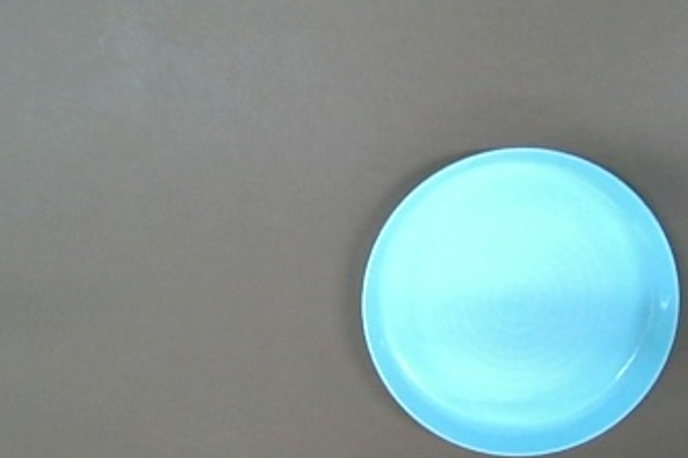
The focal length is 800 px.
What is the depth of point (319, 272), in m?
0.49
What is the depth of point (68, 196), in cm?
48.2
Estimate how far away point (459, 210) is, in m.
0.47
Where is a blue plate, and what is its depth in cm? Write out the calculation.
Pixel: (522, 284)
Edge pixels: (362, 301), (678, 301)
Span in the image = 678 - 362 = 316 px
True span ≈ 18.6 cm
Depth = focal length × true span / span in the image = 800 × 18.6 / 316 = 47.1 cm
